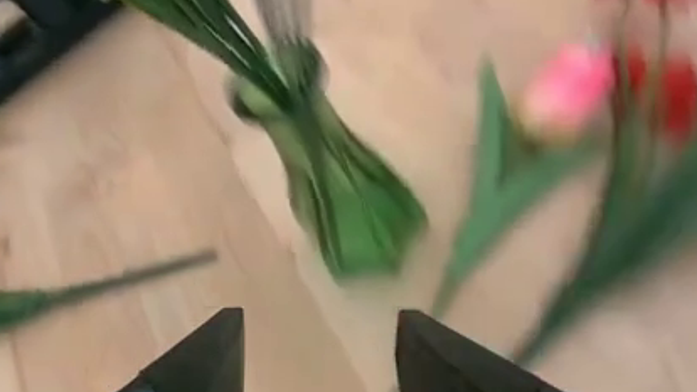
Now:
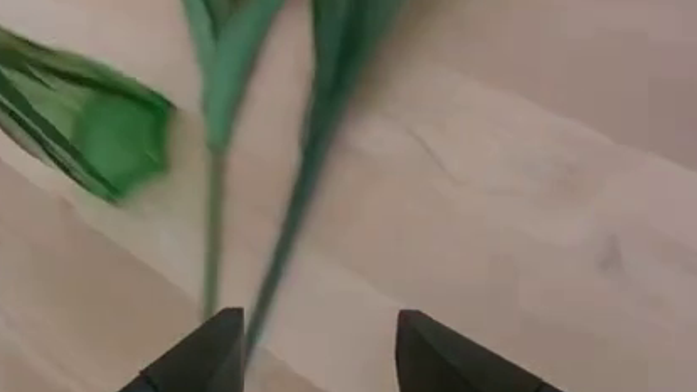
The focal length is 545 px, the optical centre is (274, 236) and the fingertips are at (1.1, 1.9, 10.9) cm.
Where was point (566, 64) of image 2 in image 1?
out of view
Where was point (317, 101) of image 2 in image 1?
[573, 281]
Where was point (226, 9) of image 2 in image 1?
[518, 159]
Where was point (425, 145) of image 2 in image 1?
[670, 373]
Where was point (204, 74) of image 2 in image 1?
[468, 206]
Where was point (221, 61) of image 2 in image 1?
[493, 203]
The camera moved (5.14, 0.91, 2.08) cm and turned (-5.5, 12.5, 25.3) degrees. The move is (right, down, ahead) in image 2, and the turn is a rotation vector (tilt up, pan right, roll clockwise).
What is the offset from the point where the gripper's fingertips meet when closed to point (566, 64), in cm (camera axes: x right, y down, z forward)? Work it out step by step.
Same point in image 1: out of view, so can't triangulate
Estimated depth ≈ 22.1 cm
Right of the camera ≈ 12.0 cm
Down from the camera ≈ -7.0 cm
Offset = (right, down, depth) - fingertips = (12.0, -7.0, 22.1) - (1.1, 1.9, 10.9) = (10.9, -8.9, 11.2) cm
If I closed now, would that point be between the fingertips? no
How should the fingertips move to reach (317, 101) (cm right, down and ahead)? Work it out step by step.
Same point in image 1: (573, 281)
Lens distortion: small
Without the rotation = (573, 281) rotated by (5.5, -12.5, -25.3) degrees = (418, 132)
Shift in x = 418 - 317 = 101 px
Pixels from centre = 418 - 274 = 144 px
Depth = (focal length · move right - pixels from centre · move ahead) / shift = (545 · 5.14 - 144 · 2.08) / 101 = (2801.3 - 299.52) / 101 = 2501.78 / 101 = 24.8 cm
Right of the camera = (x - centre x) · depth / focal length = (317 - 274) · 24.8 / 545 = 2.0 cm
Down from the camera = (y - centre y) · depth / focal length = (101 - 236) · 24.8 / 545 = -6.1 cm
Offset = (right, down, depth) - fingertips = (2.0, -6.1, 24.8) - (1.1, 1.9, 10.9) = (0.9, -8.0, 13.9) cm
If I closed now, would that point be between the fingertips? no
